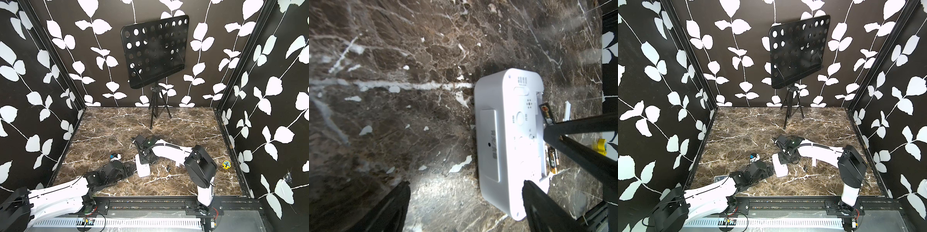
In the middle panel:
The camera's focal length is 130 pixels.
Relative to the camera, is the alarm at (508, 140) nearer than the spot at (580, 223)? yes
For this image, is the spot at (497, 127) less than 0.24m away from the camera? yes
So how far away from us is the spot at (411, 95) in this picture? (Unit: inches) about 4.5in
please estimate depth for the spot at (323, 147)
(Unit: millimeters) about 85mm
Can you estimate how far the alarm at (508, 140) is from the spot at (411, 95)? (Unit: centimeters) about 9.4cm
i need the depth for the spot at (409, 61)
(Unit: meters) about 0.115m
